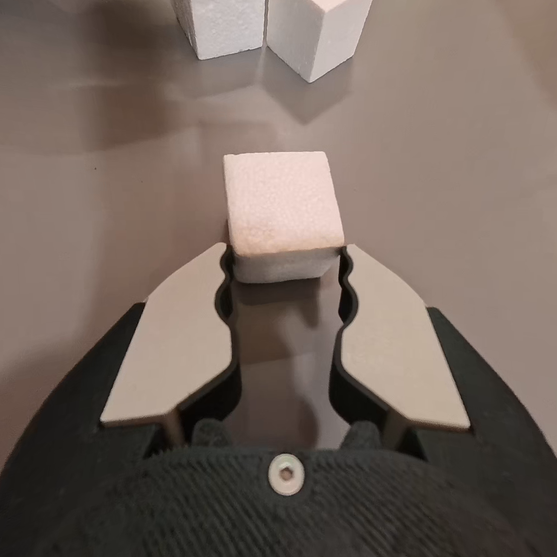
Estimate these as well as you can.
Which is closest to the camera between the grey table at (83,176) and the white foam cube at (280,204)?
Of the two, the grey table at (83,176) and the white foam cube at (280,204), the one nearest the camera is the white foam cube.

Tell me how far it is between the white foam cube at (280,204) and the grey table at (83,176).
The straight-line distance between the white foam cube at (280,204) and the grey table at (83,176) is 12.8 centimeters.

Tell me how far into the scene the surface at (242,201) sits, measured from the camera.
From the lens, the surface at (242,201) is about 12.8 centimeters away.

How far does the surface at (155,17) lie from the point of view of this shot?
The surface at (155,17) has a depth from the camera of 21.8 centimeters.

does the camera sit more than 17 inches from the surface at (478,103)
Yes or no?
No

